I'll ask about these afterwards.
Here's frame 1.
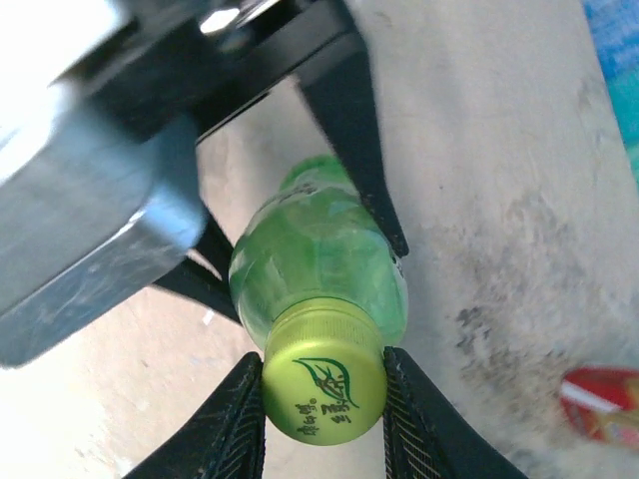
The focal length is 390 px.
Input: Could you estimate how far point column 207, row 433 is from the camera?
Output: That's 6.0 cm.
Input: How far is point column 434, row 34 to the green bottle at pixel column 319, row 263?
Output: Estimated: 42.9 cm.
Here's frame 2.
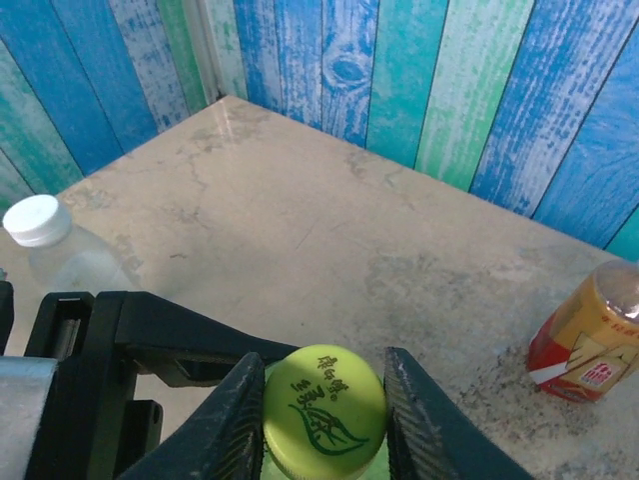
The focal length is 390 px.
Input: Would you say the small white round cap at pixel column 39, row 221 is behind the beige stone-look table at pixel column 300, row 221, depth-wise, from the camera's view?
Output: no
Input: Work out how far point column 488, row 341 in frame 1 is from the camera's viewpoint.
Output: 39.0 cm, roughly.
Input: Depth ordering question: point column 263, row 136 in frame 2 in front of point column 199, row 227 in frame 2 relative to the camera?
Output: no
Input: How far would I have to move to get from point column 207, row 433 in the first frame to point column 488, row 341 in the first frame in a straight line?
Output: It comes to 38.6 cm.
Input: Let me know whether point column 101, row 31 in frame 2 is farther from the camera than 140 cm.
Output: no
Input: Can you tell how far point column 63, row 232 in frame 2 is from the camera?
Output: It's 29.8 cm away.
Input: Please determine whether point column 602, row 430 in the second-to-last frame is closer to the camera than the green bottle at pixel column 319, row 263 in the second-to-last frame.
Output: no
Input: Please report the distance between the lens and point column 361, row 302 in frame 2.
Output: 46.0 cm.
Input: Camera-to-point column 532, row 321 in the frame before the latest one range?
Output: Approximately 41.4 cm.
